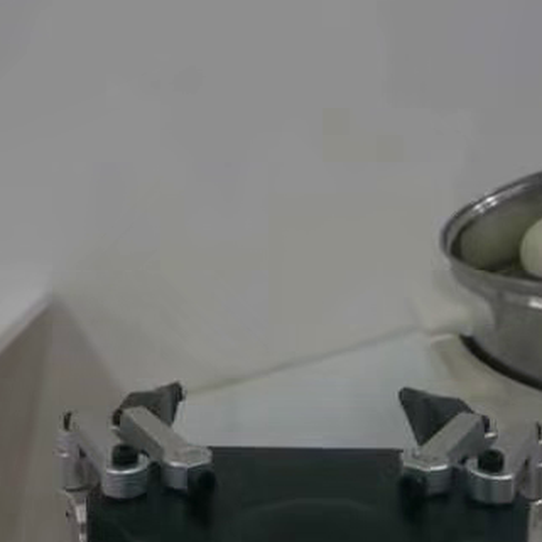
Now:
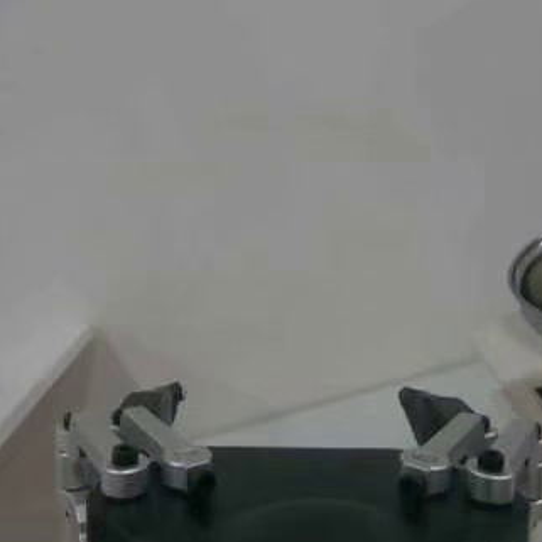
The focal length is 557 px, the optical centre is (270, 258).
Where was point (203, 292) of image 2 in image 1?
[160, 260]
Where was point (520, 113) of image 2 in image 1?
[468, 88]
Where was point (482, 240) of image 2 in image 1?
[430, 211]
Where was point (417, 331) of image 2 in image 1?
[369, 299]
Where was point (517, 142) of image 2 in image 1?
[464, 116]
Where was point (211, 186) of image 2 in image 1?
[168, 154]
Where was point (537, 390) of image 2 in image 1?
[461, 339]
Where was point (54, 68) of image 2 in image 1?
[9, 32]
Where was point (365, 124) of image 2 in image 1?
[319, 95]
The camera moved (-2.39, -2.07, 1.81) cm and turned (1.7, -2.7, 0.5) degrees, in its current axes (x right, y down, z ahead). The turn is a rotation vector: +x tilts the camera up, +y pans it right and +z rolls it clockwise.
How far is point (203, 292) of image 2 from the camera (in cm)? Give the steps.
Same point in image 1: (160, 260)
Lens distortion: small
Corrected for the turn = (160, 260) rotated by (-1.7, 2.7, -0.5) degrees = (187, 277)
Parallax in x = 187 - 203 = -16 px
Pixels from centre = 187 - 270 = -83 px
Depth = (focal length * move right - pixels from centre * move ahead) / parallax = (557 * (-2.39) - (-83) * 1.81) / (-16) = (-1331.23 - (-150.23)) / (-16) = -1181 / (-16) = 73.8 cm
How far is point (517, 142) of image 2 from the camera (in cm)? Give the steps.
Same point in image 1: (464, 116)
Lens distortion: small
Corrected for the turn = (464, 116) rotated by (-1.7, 2.7, -0.5) degrees = (491, 129)
Parallax in x = 491 - 517 = -26 px
Pixels from centre = 491 - 270 = 221 px
Depth = (focal length * move right - pixels from centre * move ahead) / parallax = (557 * (-2.39) - 221 * 1.81) / (-26) = (-1331.23 - 400.01) / (-26) = -1731.24 / (-26) = 66.6 cm
